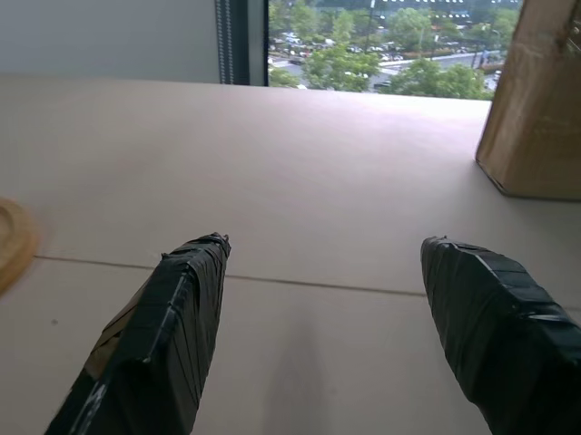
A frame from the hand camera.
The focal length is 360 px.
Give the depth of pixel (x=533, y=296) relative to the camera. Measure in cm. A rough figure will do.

The estimated depth of pixel (x=533, y=296) from the camera is 6 cm.

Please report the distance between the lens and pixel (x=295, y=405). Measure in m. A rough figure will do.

From the viewpoint of this photo, pixel (x=295, y=405) is 0.13 m away.

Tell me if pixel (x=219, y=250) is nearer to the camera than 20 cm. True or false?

True.

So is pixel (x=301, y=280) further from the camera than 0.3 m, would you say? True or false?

False.

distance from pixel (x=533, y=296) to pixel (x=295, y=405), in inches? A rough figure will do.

The real-world distance between pixel (x=533, y=296) and pixel (x=295, y=405) is approximately 4 in.

